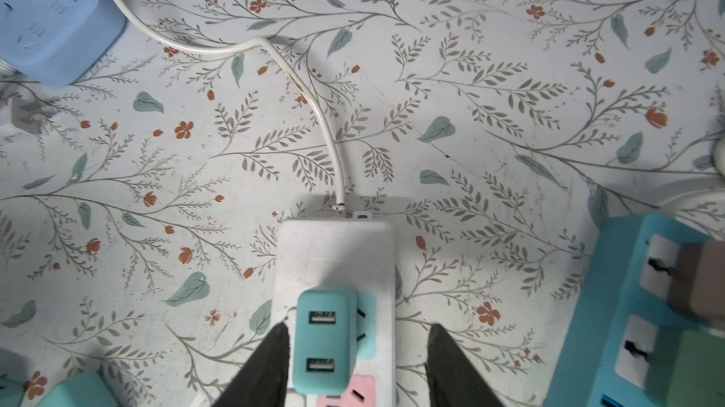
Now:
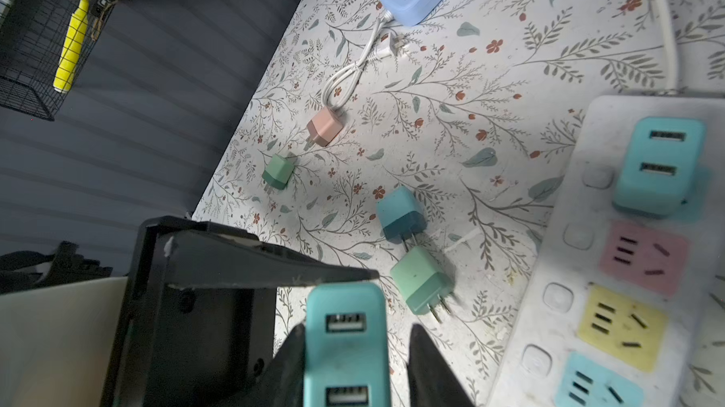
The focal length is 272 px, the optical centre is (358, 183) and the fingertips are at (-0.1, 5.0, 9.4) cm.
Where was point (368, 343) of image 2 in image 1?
out of view
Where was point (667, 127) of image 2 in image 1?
[321, 307]
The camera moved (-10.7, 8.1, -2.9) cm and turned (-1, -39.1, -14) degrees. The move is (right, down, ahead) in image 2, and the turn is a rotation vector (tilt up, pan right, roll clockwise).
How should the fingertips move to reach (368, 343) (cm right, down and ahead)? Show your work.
Same point in image 1: out of view, so can't triangulate
Depth ≈ 7.9 cm
Right of the camera ≈ 0.3 cm
Down from the camera ≈ 4.4 cm
From the fingertips = (right, down, depth) − fingertips = (0.3, 4.4, 7.9) − (-0.1, 5.0, 9.4) = (0.4, -0.6, -1.5) cm
Would closing now pinch that exact spot? maybe
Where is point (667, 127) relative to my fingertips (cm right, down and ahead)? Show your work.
Same point in image 1: (321, 307)
Lens distortion: small
Corrected for the turn = (321, 307) rotated by (1, 39.1, 14) degrees = (486, 326)
Shift in y = 326 − 127 = 199 px
Pixels from centre = 326 − 183 = 143 px
Depth = (focal length × move down − pixels from centre × move ahead) ÷ shift = (272 × 8.1 − 143 × (-2.9)) ÷ 199 = (2203.2 − (-414.7)) ÷ 199 = 2617.9 ÷ 199 = 13.2 cm
Right of the camera ≈ 15.1 cm
Down from the camera ≈ -2.5 cm
From the fingertips = (right, down, depth) − fingertips = (15.1, -2.5, 13.2) − (-0.1, 5.0, 9.4) = (15.2, -7.5, 3.8) cm
Would closing now pinch that exact spot? no
